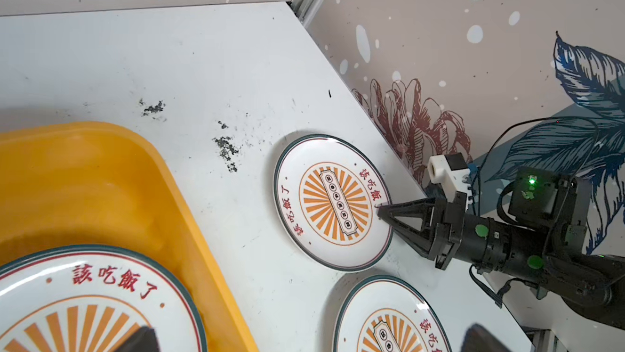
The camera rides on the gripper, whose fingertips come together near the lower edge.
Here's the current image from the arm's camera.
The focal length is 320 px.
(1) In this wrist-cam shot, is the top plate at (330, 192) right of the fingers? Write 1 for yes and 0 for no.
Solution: 1
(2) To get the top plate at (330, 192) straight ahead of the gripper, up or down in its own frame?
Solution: down
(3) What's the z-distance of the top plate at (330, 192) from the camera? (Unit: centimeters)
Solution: 44.2 cm
